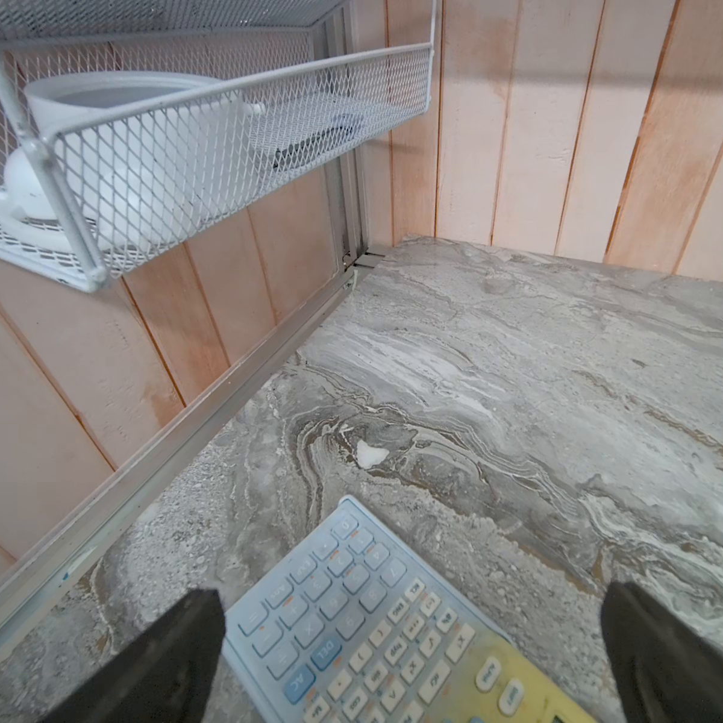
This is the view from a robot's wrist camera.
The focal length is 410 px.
Question: Required end-effector translation to the calculator at x=382, y=631?
A) left 1.2 centimetres, up 7.3 centimetres, forward 3.9 centimetres B) left 1.2 centimetres, down 7.3 centimetres, forward 3.9 centimetres
Answer: B)

